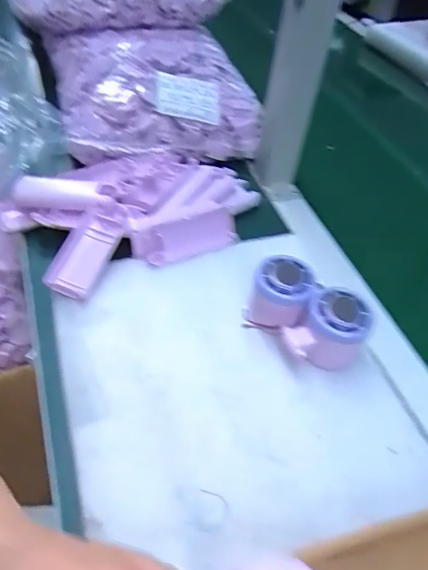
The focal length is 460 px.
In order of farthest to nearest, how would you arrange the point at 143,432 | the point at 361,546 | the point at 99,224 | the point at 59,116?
the point at 59,116 > the point at 99,224 > the point at 143,432 > the point at 361,546

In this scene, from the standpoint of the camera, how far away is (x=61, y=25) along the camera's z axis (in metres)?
0.599

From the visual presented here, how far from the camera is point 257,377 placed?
397 mm

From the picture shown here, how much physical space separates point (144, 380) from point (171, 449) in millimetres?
64

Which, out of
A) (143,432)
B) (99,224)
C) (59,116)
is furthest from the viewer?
(59,116)

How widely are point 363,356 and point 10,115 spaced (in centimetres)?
50.0

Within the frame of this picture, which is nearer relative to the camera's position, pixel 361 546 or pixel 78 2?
pixel 361 546

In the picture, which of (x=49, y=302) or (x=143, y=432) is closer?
(x=143, y=432)

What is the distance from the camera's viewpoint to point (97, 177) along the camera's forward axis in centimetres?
52.1

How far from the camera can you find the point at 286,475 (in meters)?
0.355

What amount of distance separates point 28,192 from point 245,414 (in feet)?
1.103

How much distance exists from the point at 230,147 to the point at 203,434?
360mm

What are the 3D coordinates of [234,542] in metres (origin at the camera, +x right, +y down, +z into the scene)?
(0.014, 0.178, 0.317)

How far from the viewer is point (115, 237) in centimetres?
46.5

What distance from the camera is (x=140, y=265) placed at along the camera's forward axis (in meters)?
0.472

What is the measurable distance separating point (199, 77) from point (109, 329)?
331 millimetres

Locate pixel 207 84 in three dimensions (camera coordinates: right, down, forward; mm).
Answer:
(-7, -242, 553)

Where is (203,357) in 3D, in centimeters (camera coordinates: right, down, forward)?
(-0.9, 6.4, 40.8)

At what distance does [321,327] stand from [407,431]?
0.376ft

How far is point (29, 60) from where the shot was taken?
30.22 inches

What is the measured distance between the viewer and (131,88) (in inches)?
21.05

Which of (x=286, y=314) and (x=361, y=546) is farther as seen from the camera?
(x=286, y=314)

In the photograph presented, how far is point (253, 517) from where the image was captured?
0.331 meters
